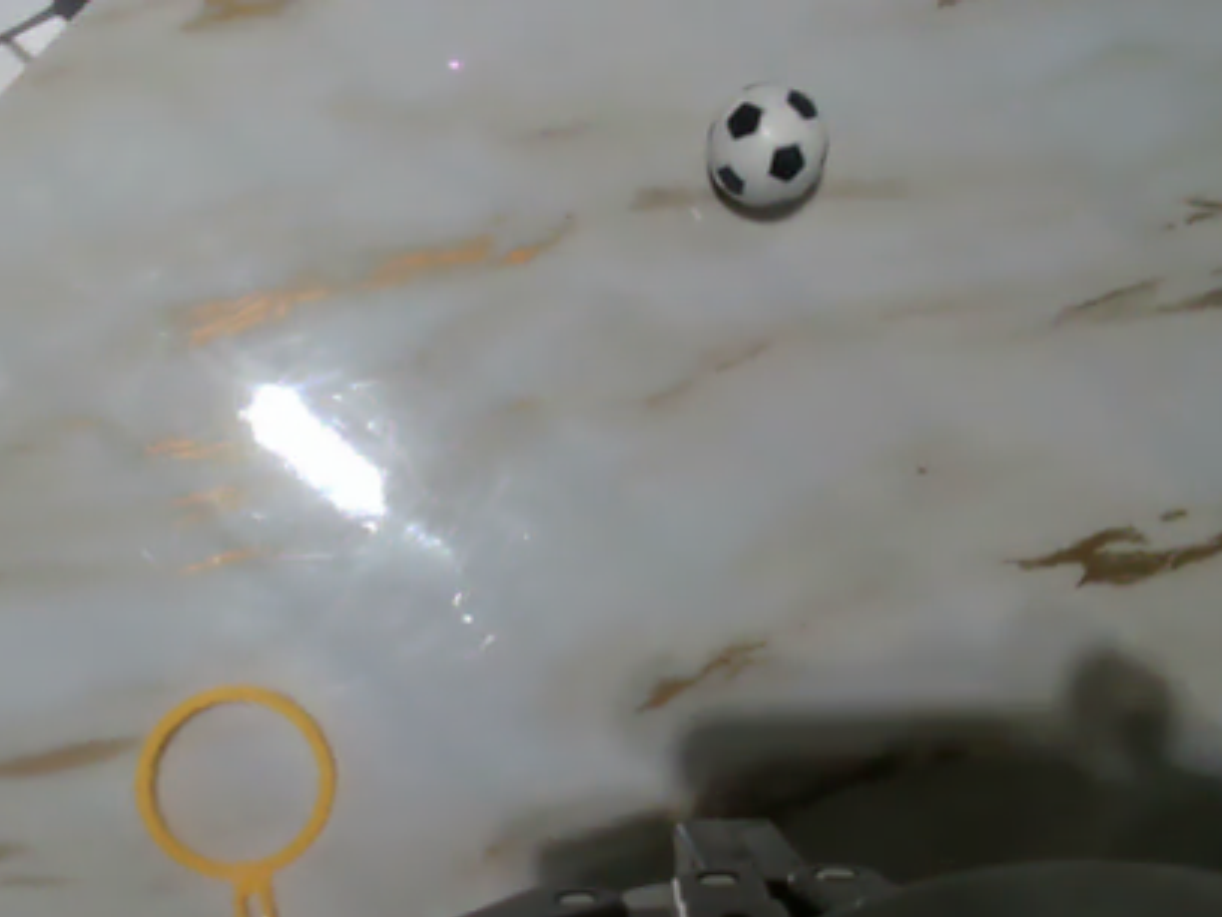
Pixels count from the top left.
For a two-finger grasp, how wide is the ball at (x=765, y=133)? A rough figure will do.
Around 34 mm across.
